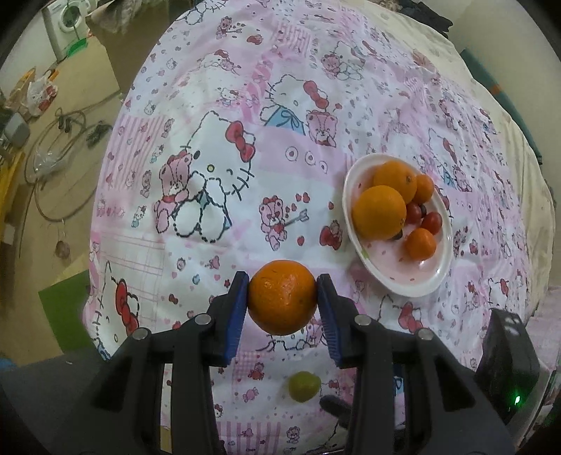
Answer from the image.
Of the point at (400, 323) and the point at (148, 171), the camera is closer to the point at (148, 171).
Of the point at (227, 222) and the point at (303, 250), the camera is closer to the point at (227, 222).
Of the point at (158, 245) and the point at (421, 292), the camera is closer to the point at (158, 245).
